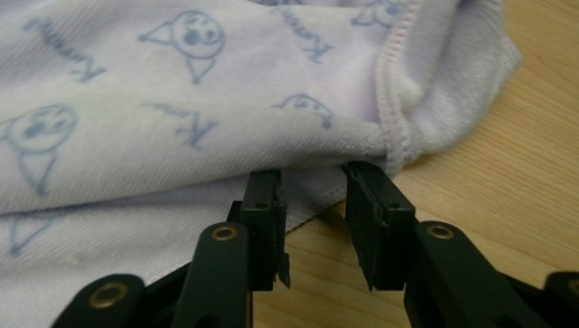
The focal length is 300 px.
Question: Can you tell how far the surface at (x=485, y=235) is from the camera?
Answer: 4.6 inches.

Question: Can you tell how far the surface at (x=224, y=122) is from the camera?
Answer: 3.7 inches.

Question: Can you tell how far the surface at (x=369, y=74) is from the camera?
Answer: 4.7 inches.

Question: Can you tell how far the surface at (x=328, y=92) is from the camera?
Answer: 4.7 inches.

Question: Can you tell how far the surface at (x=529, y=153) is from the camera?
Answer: 5.3 inches.

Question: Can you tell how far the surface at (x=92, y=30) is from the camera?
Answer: 4.7 inches.

